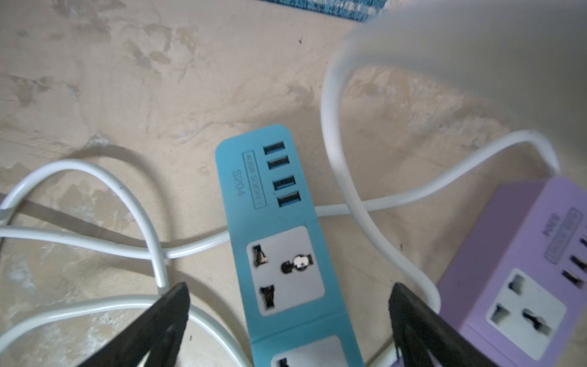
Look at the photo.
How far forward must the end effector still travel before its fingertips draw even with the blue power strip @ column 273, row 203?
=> 0.031 meters
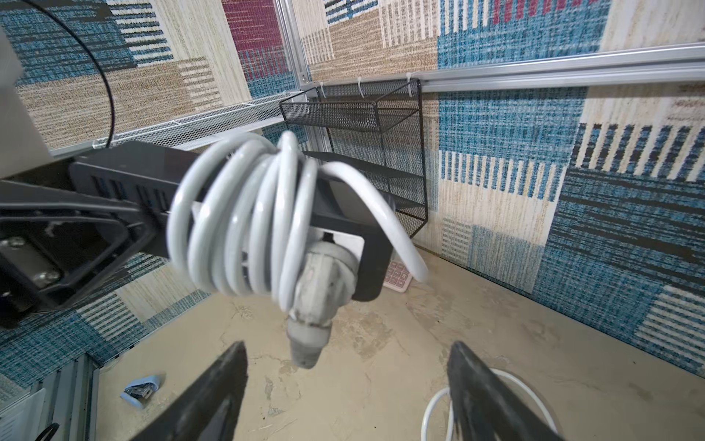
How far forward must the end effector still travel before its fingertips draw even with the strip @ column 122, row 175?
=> 0.058 meters
